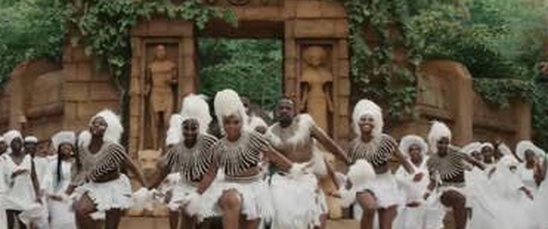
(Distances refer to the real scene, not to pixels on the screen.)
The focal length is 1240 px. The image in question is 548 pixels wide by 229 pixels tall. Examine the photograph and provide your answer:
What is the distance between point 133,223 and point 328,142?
5.36m

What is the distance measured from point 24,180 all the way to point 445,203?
21.9 feet

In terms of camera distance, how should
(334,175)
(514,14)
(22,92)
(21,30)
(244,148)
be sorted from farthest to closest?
(514,14)
(21,30)
(22,92)
(334,175)
(244,148)

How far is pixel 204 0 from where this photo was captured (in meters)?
22.3

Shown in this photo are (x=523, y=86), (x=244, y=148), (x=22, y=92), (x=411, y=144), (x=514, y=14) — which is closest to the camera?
(x=244, y=148)

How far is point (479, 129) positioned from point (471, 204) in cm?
1271

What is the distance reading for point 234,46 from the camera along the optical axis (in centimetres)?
4007

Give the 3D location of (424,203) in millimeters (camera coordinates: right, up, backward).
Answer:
(2091, -1231, -17310)

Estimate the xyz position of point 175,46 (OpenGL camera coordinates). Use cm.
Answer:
(-177, 122, -2219)

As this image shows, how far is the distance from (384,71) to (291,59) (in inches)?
96.3

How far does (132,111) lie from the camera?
21.8 metres

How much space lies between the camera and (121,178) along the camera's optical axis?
13.6 metres

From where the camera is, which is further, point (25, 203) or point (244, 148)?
point (25, 203)

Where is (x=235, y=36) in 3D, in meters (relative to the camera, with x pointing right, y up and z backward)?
(-0.73, 1.48, -23.54)

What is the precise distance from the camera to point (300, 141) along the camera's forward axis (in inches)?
514

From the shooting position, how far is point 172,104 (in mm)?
21833

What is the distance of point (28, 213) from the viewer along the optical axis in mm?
18827

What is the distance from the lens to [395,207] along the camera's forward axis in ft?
47.0

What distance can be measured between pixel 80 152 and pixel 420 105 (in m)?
15.0

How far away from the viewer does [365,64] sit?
23423 mm

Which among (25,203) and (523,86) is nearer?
(25,203)

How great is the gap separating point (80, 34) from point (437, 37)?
617 inches
